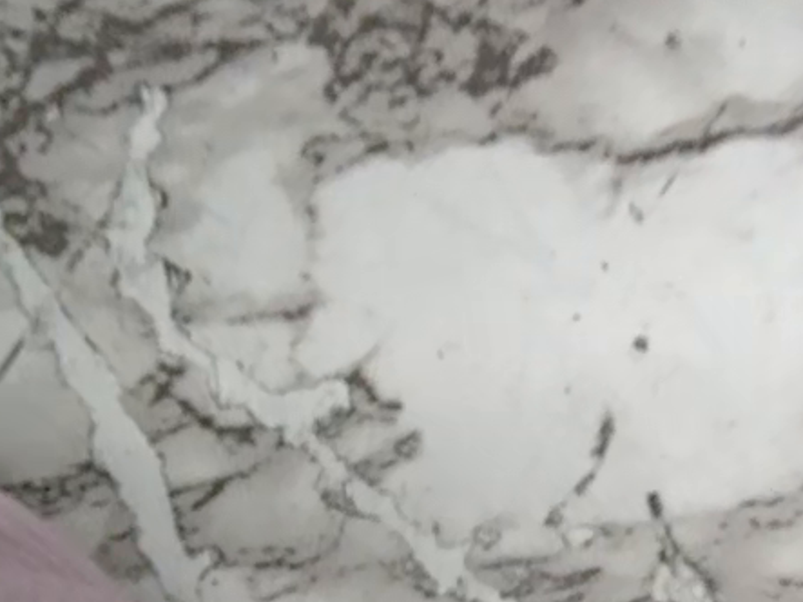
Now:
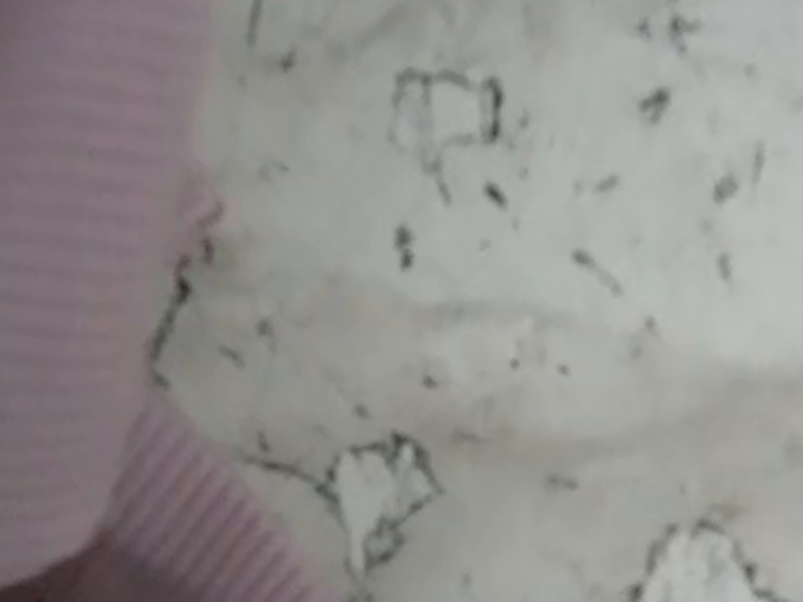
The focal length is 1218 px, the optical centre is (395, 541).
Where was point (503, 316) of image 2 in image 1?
out of view
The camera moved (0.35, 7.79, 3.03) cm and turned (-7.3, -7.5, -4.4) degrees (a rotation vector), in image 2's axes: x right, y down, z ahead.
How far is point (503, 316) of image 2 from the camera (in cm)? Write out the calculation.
Same point in image 1: out of view, so can't triangulate
Estimated depth ≈ 9.6 cm
